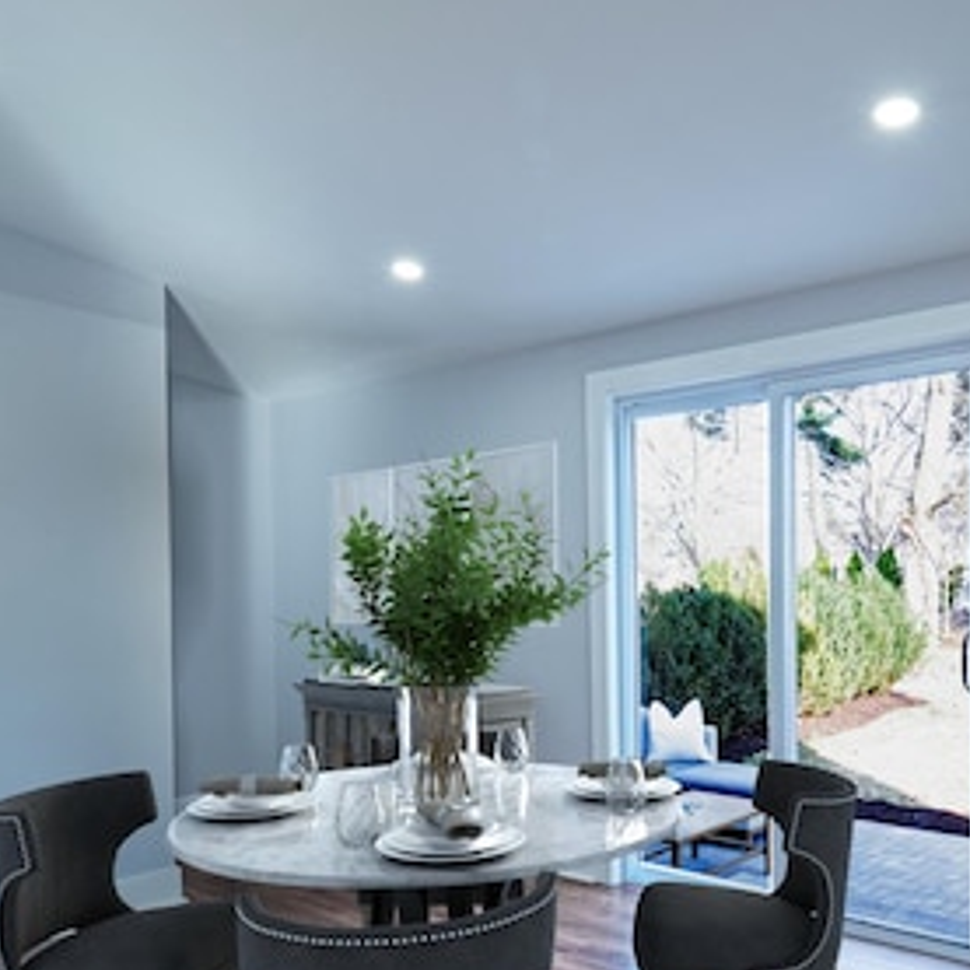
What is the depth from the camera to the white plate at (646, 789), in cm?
226.4
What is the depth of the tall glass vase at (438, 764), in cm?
197.5
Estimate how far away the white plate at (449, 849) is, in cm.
175.7
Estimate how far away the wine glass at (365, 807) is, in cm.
189.1
